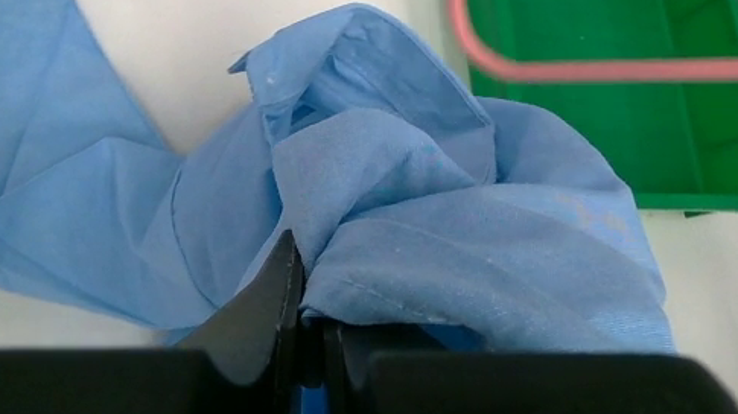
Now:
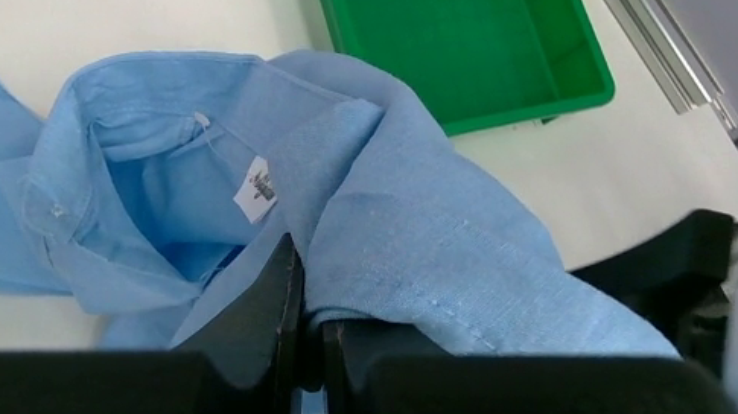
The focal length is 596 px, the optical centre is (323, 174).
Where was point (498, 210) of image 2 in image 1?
moved
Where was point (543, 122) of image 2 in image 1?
[687, 216]
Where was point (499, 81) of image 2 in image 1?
[643, 156]
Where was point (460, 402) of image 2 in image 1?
on the gripper
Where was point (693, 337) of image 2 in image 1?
moved
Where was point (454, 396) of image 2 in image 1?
on the gripper
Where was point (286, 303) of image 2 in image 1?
on the gripper
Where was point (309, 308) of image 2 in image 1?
on the gripper
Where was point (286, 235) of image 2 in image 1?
on the gripper
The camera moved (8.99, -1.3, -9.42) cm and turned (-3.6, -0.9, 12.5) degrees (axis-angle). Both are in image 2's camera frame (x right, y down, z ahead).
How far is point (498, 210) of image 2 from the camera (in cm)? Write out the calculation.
In image 1: it moved, so can't triangulate
Estimated depth ≈ 11.8 cm
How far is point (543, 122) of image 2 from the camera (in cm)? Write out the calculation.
In image 1: (687, 216)
Lens distortion: small
Corrected for the turn = (687, 216) rotated by (3.6, 0.9, -12.5) degrees = (697, 97)
Disparity in x = 697 − 543 = 154 px
Pixels from centre = 697 − 323 = 374 px
Depth = (focal length × move right − pixels from centre × move ahead) / disparity = (596 × 8.99 − 374 × (-9.42)) / 154 = (5358.04 − (-3523.08)) / 154 = 8881.12 / 154 = 57.7 cm
